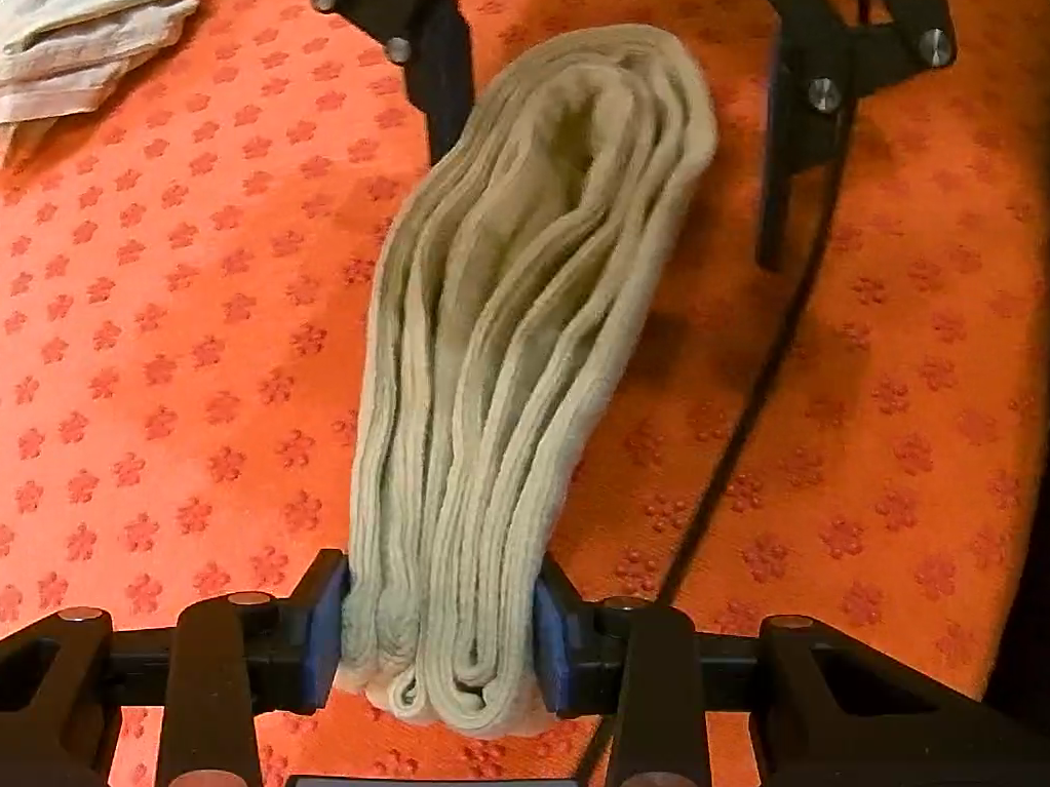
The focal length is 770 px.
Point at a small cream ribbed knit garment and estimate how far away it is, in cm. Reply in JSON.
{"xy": [525, 257], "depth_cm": 17.4}
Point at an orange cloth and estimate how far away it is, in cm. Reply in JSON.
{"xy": [79, 377], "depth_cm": 24.4}
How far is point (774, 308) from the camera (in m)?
0.21
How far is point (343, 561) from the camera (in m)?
0.14
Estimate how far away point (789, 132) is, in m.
0.15
